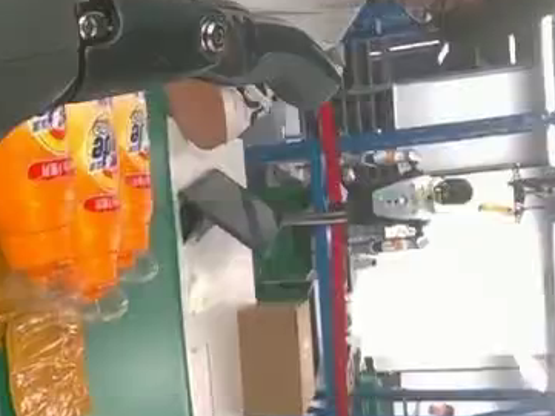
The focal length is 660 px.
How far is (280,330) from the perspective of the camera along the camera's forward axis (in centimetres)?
118.9

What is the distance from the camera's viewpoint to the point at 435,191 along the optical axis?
3.134m

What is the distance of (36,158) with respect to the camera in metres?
0.398

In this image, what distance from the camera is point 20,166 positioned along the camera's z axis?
1.281 feet

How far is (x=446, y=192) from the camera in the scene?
10.325 ft

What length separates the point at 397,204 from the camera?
3111mm
